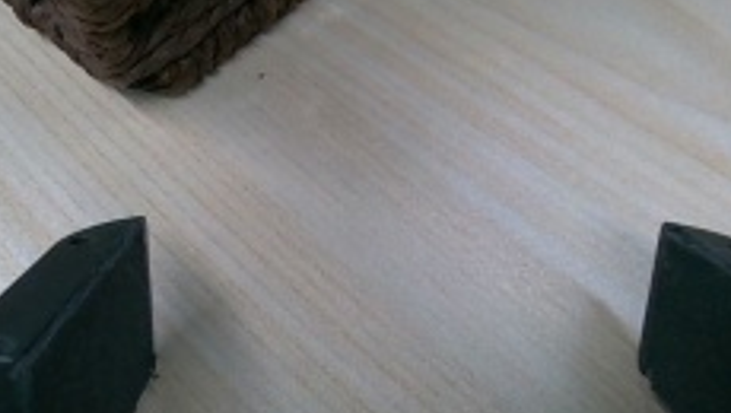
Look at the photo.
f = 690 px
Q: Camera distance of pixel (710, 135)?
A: 12.2 cm.
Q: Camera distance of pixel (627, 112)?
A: 12.3 cm.
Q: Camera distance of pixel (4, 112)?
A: 11.8 cm.
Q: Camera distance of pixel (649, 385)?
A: 10.1 cm.
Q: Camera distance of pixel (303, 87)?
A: 12.3 cm.
